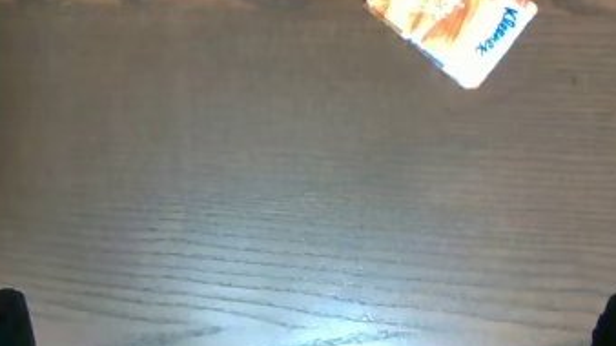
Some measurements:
Find the distance between point column 57, row 239 and the camera. [mm]
Its depth is about 345 mm.
Distance of point column 476, row 79 from the lens (mm)?
Close to 301 mm.
Based on this photo, what's the distance between point column 476, row 79 and point column 434, row 10 (mm)?
Somewhere around 42 mm.
Estimate the true distance between point column 41, row 71 and point column 463, row 68. [mm]
It comes to 235 mm.
Depth reading at point column 607, row 228 (mm)?
Around 338 mm.
